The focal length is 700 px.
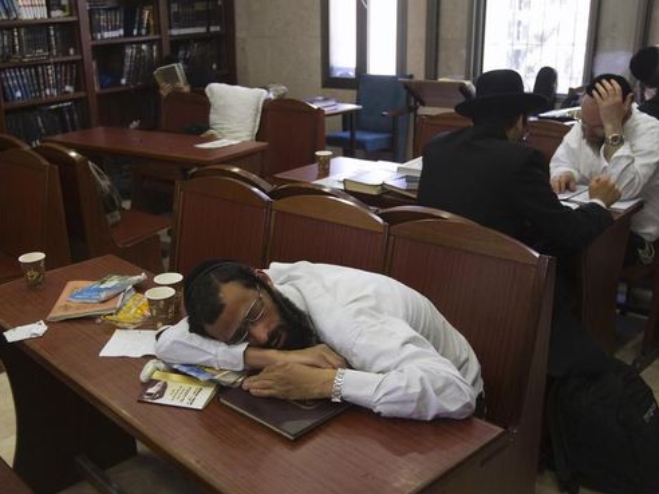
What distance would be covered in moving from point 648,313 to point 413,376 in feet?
6.78

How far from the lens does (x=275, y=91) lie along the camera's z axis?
4822 mm

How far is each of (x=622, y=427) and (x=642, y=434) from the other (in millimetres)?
60

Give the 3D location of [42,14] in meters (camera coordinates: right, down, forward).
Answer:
(-2.12, -1.72, 5.14)

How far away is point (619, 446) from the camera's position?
6.72 feet

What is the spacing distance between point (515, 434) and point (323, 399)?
581 mm

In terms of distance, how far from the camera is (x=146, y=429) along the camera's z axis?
4.09ft

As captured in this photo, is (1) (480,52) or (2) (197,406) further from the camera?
(1) (480,52)

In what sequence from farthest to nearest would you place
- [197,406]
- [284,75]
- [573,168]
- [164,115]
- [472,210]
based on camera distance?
[284,75] → [164,115] → [573,168] → [472,210] → [197,406]

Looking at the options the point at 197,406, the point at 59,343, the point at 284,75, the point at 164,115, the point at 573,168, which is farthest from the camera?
the point at 284,75

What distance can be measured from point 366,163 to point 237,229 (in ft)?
4.10

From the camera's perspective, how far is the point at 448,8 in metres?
5.39

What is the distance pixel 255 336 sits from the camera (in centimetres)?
138

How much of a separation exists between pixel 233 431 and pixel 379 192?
163cm

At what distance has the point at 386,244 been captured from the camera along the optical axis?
71.2 inches

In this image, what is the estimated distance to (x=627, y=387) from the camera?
2.07 m

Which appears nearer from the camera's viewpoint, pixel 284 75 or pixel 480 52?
pixel 480 52

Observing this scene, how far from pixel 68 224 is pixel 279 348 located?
205cm

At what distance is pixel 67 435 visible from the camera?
2.21 metres

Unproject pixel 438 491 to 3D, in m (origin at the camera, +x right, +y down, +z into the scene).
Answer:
(0.18, 0.40, 1.16)

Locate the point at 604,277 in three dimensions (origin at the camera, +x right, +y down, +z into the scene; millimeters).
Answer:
(985, 110, 2555)

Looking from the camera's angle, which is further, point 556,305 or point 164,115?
point 164,115

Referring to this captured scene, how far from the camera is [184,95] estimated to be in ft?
15.5
